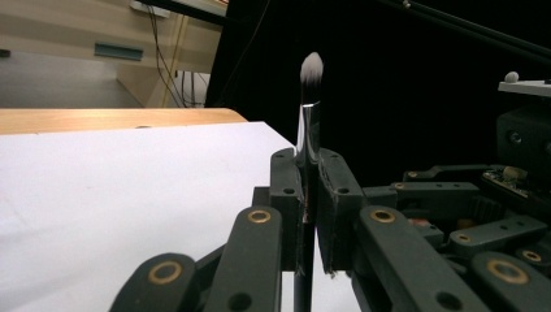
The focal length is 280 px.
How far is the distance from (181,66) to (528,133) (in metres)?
1.691

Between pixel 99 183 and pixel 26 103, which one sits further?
pixel 26 103

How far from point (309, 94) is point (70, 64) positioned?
228.5 cm

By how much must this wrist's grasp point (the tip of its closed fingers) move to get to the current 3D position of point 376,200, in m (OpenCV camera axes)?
(0.044, 0.017, 0.037)

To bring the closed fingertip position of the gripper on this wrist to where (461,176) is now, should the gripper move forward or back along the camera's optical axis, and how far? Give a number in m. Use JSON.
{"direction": "forward", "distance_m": 0.067}

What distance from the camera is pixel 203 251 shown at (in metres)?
0.282

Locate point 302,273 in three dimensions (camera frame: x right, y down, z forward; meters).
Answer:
(0.009, 0.040, 0.095)

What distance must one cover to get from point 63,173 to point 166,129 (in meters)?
0.174

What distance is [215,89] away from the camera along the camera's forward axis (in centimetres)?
152.4

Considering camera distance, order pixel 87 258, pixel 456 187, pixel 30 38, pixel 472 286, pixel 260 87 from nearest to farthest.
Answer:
pixel 472 286 < pixel 456 187 < pixel 87 258 < pixel 30 38 < pixel 260 87

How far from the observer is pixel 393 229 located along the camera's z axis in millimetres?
67

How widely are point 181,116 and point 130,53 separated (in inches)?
42.00

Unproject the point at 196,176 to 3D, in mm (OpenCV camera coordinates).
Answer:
(-106, 27, 378)

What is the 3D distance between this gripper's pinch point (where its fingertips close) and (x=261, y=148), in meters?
0.409

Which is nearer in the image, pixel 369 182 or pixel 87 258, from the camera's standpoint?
pixel 87 258

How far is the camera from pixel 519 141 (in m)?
0.164

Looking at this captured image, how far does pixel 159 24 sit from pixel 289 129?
829 millimetres

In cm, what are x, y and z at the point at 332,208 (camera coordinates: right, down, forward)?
(1.6, 1.5, 8.1)

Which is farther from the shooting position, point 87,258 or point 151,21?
point 151,21

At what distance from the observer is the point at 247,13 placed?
133.0cm

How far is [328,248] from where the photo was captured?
8.5 cm

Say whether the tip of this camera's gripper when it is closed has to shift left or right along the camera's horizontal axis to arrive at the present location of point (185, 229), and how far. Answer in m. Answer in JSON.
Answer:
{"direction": "left", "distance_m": 0.105}

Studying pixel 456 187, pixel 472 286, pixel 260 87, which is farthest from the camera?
pixel 260 87

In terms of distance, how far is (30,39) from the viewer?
3.564 ft

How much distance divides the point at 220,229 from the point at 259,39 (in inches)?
49.98

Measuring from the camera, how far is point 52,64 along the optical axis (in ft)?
5.717

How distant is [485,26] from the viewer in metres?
0.886
